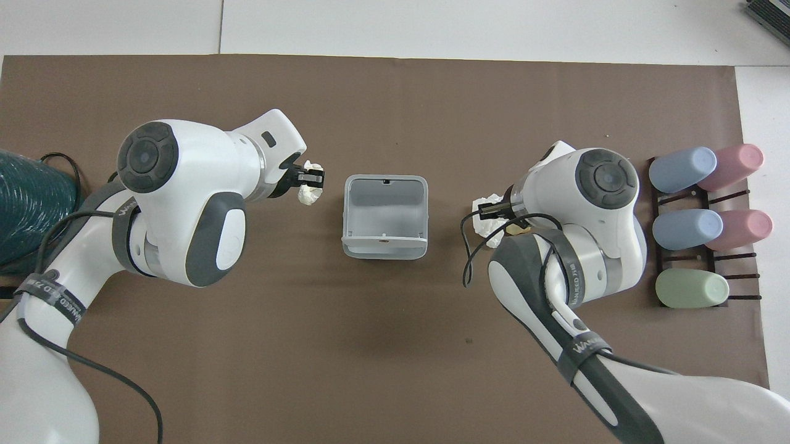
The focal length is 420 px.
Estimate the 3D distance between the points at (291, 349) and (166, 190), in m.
0.526
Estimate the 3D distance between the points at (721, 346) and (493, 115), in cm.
66.0
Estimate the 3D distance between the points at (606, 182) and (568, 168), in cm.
4.2
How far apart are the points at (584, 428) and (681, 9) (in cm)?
93.9
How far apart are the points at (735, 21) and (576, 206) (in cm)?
86.9
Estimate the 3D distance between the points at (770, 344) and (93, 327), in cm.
135.8
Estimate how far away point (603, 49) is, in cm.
94.1
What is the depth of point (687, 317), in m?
0.855
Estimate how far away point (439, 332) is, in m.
0.850
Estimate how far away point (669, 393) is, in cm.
36.9
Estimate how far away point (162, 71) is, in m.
0.928
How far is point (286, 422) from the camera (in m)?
0.822
